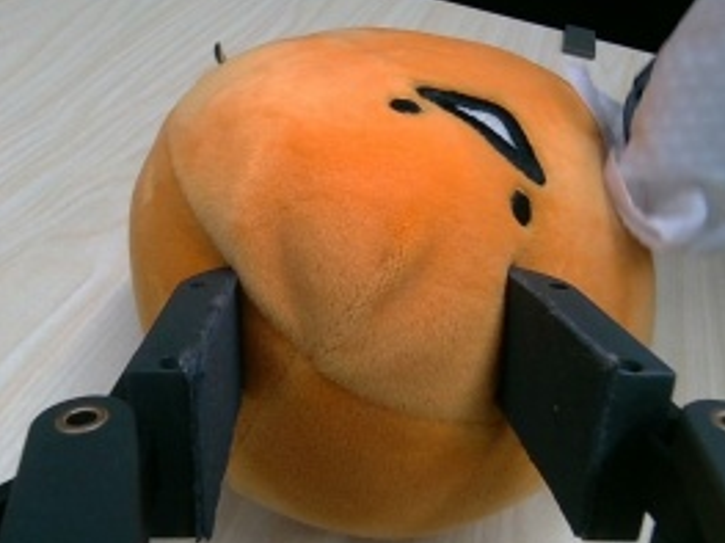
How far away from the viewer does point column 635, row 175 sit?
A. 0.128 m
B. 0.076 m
A
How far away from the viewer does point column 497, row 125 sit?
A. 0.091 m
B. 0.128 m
B
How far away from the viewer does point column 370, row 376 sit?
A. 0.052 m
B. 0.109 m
B
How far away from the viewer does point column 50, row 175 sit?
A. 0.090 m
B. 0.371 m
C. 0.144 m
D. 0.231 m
D
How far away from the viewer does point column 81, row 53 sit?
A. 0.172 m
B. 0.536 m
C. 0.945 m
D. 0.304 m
D
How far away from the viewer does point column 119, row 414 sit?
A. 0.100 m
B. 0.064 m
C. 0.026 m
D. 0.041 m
B
